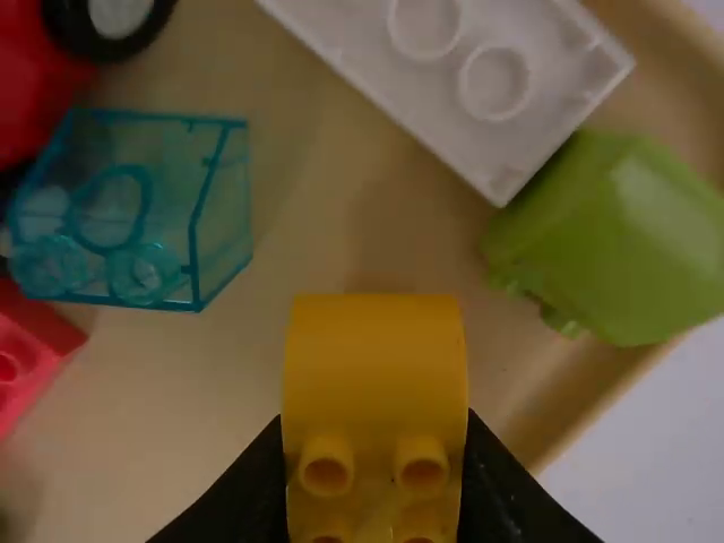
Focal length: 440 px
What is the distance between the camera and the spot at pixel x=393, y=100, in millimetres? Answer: 79 mm
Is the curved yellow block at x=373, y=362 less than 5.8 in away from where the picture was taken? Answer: yes
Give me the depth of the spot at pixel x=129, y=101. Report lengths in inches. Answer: 3.8 in
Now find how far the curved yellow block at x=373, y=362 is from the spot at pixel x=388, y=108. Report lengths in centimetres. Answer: 4.6 cm
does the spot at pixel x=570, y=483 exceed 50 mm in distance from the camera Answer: yes
